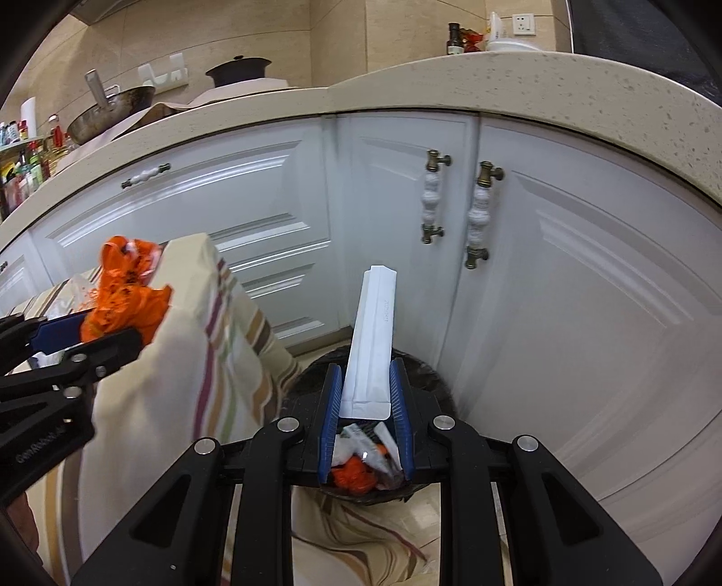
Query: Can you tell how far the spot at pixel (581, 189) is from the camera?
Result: About 15.4 cm.
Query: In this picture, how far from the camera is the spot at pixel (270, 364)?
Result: About 52.7 cm.
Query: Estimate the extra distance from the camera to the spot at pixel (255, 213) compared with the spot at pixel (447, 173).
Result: About 27.3 cm.
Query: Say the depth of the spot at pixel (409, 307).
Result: About 48.6 cm.
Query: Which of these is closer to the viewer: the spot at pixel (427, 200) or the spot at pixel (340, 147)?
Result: The spot at pixel (427, 200).
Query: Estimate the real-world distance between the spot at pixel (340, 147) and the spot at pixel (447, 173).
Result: About 35.4 cm.
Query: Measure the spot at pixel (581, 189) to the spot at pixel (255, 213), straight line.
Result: About 59.1 cm.
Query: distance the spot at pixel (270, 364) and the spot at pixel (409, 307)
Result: About 29.6 cm.
